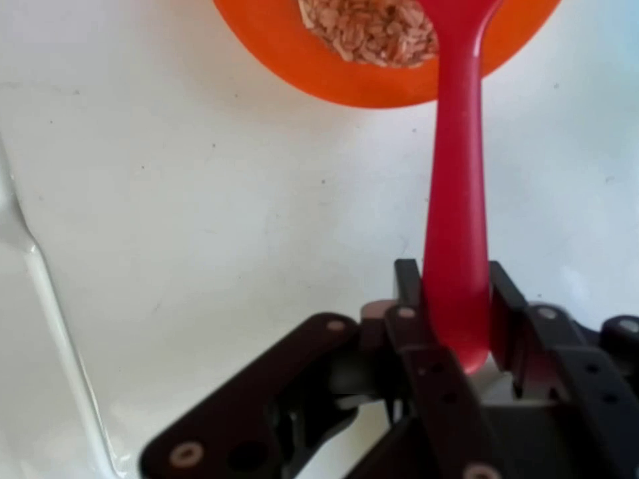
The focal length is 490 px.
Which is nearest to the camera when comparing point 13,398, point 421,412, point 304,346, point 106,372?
point 421,412

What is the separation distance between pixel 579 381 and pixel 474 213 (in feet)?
0.204

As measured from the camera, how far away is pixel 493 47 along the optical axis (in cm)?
17.0

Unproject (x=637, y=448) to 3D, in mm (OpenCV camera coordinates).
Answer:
(48, 32, 71)

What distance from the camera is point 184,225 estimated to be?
0.248m

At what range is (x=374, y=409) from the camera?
27.0cm

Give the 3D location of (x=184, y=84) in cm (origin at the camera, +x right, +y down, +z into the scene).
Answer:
(-5.9, -6.9, 22.1)

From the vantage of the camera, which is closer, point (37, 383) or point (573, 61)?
point (573, 61)

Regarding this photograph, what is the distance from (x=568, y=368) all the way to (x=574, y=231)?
0.440ft

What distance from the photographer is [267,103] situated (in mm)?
216

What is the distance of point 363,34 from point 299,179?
69 millimetres

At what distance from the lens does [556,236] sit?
21.0 cm

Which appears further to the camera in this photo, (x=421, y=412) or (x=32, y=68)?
(x=32, y=68)

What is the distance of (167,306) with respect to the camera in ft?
0.885

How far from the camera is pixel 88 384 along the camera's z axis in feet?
1.009

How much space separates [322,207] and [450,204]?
0.307 feet

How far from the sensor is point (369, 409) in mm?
271

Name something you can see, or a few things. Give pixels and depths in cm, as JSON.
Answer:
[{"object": "orange round bowl", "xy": [360, 86], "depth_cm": 19.6}]
